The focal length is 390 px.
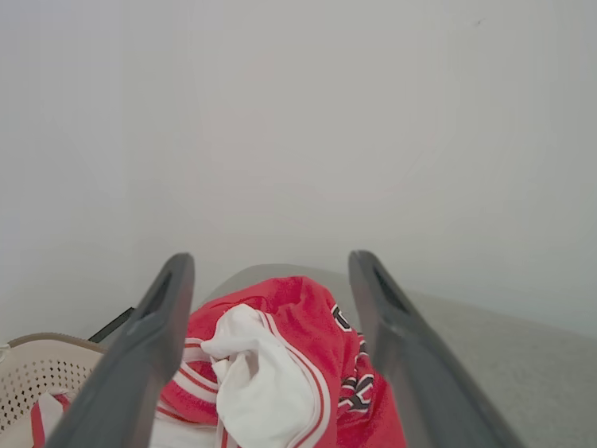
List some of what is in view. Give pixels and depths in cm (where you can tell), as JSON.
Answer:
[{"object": "red-and-white cloth", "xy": [36, 437]}, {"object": "garment", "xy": [281, 383], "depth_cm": 24.6}]

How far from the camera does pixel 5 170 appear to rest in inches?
20.70

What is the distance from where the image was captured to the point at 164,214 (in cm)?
74.8

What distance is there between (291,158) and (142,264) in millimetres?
421

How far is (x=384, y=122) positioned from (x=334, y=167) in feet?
0.334

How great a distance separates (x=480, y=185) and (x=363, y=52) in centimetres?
25.3

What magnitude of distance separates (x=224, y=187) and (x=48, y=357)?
0.426 m

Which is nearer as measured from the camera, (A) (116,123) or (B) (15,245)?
(B) (15,245)

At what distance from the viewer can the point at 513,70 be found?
50.9cm

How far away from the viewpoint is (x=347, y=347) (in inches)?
12.26

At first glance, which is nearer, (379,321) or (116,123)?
(379,321)

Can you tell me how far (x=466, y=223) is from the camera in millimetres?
600

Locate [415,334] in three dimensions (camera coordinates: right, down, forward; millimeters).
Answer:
(22, 21, 75)

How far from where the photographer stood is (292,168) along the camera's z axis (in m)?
0.641

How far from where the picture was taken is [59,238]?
648mm

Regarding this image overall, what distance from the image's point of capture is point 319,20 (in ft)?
1.788

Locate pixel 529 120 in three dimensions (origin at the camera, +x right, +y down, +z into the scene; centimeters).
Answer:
(30.6, -13.8, 52.6)

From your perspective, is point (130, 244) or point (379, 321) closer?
point (379, 321)
